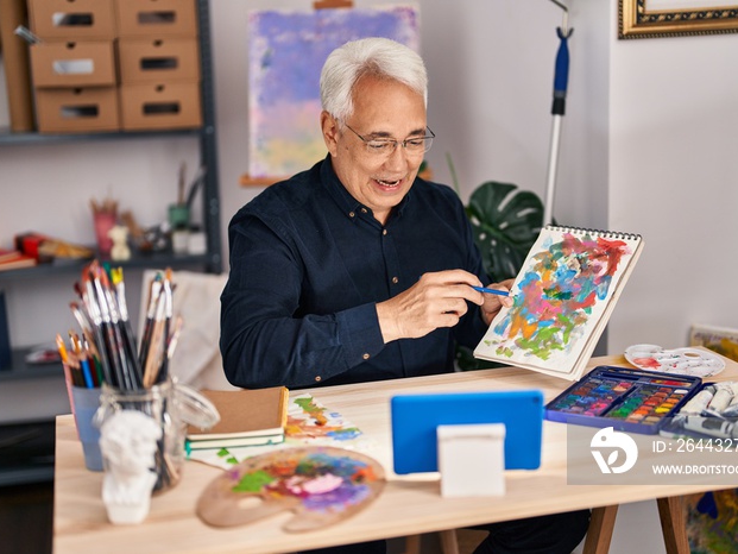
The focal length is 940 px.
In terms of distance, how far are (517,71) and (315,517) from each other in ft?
8.17

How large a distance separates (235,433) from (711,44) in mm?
1940

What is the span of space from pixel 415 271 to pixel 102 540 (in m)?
1.09

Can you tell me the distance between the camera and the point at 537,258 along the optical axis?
2.02 metres

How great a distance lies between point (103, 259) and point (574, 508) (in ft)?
8.68

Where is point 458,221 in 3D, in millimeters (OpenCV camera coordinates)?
(221, -137, 2326)

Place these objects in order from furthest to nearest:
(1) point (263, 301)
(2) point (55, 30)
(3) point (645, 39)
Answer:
1. (2) point (55, 30)
2. (3) point (645, 39)
3. (1) point (263, 301)

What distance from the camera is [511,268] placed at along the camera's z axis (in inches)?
122

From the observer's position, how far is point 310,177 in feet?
7.20

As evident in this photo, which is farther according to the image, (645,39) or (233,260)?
(645,39)

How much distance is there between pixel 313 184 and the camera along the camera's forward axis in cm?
218

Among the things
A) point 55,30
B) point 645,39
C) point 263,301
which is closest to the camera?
point 263,301

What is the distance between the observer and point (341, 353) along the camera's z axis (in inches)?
73.3

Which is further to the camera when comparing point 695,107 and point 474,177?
point 474,177

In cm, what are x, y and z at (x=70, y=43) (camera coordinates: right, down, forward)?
(-107, -83, 336)

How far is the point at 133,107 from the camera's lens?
11.3 ft

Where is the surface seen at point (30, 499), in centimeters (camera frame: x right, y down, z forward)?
(-127, 84, 354)

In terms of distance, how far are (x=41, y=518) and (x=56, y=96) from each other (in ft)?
4.97

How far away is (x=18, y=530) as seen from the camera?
10.7 ft

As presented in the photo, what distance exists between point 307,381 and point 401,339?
0.29 metres

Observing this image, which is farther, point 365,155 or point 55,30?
point 55,30

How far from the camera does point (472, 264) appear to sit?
91.9 inches

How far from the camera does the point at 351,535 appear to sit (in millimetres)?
1291
